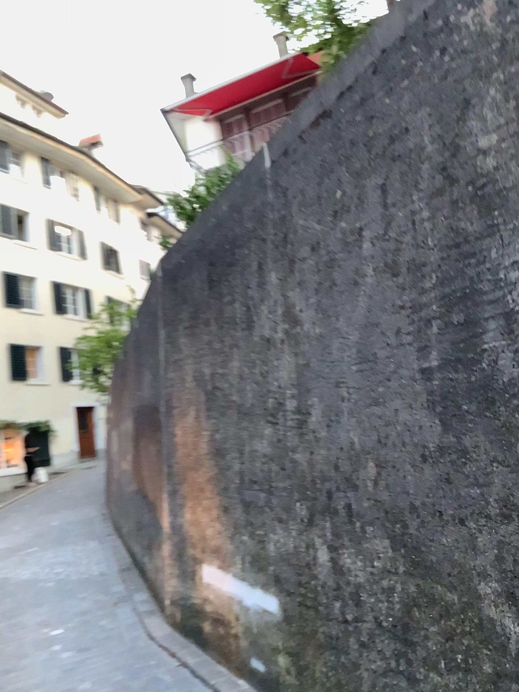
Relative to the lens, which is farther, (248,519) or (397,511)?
(248,519)

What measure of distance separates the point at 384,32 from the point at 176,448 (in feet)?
9.33

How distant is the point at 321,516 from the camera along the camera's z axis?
100 inches

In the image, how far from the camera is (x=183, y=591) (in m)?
3.84

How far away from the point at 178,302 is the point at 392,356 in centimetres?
231

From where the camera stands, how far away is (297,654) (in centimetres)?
263

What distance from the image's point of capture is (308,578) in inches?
103

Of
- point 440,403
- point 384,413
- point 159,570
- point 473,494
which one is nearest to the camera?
point 473,494

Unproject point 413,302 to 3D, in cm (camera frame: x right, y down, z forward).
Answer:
(57, -13, 215)

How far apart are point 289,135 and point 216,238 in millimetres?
912

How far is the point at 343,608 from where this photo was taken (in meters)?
2.37

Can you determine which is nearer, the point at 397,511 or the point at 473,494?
the point at 473,494

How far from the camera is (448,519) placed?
1.95 meters

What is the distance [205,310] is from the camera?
3.74 meters

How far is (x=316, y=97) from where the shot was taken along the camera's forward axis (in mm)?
2721

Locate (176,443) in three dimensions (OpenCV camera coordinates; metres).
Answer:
(-0.58, 0.73, 4.06)

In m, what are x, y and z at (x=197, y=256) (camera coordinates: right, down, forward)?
(-0.41, -0.55, 3.93)

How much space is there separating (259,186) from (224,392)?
120 cm

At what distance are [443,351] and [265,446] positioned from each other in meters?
1.27

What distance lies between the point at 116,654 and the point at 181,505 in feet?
3.32

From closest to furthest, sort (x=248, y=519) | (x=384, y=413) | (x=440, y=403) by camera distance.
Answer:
1. (x=440, y=403)
2. (x=384, y=413)
3. (x=248, y=519)

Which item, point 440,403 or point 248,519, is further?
point 248,519

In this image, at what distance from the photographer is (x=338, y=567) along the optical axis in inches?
95.3
